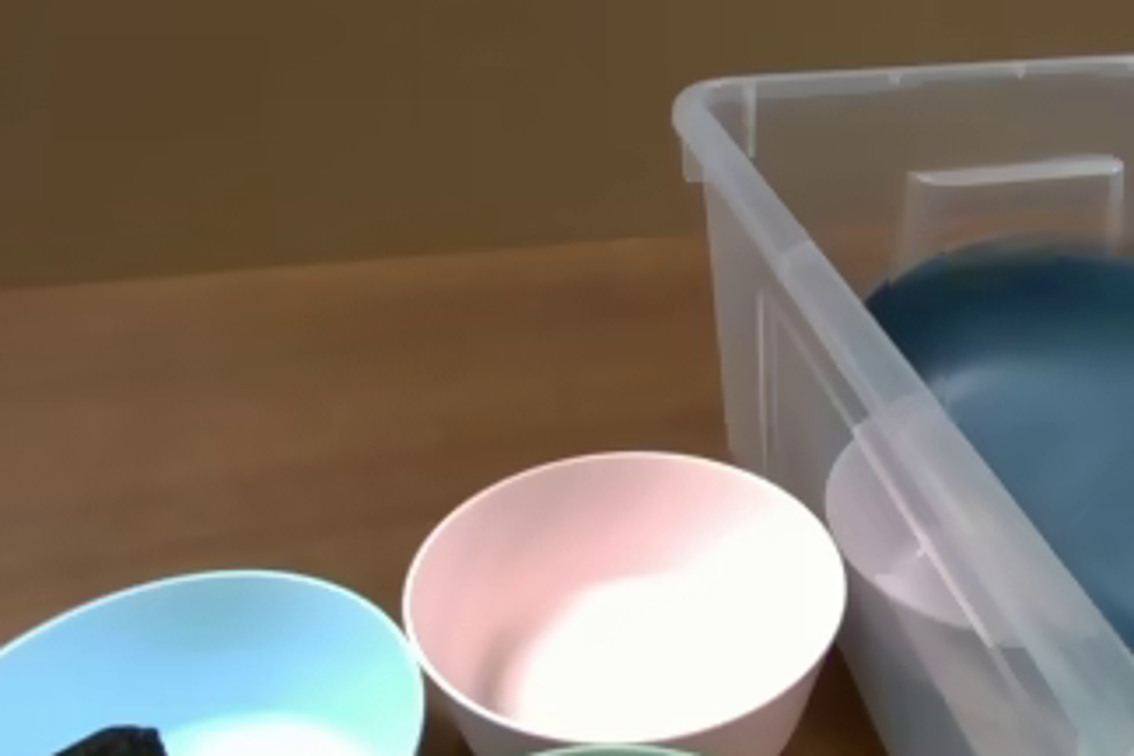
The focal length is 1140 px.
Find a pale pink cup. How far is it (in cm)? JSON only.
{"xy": [624, 603], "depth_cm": 35.7}
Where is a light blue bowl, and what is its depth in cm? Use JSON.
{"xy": [250, 659], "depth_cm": 31.3}
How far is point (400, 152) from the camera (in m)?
0.57
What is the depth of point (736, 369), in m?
0.41
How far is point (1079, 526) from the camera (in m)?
0.35
